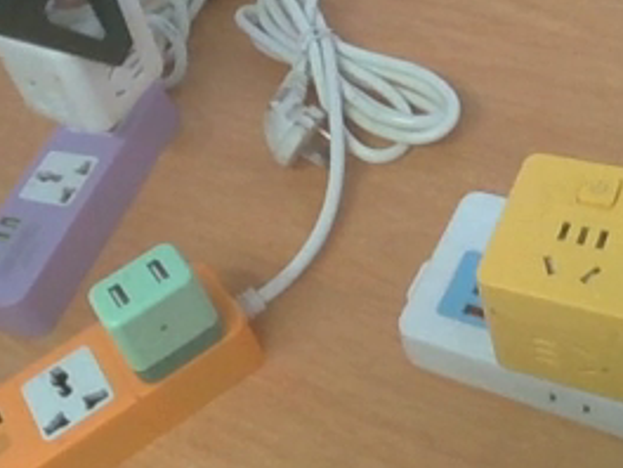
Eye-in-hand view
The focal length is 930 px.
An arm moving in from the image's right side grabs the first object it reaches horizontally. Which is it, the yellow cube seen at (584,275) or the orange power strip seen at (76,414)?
the yellow cube
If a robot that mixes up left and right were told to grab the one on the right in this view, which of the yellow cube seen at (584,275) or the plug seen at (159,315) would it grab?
the plug
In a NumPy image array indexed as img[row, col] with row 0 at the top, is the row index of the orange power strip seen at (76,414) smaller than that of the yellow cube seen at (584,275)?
no
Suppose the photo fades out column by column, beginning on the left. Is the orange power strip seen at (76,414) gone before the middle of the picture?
yes
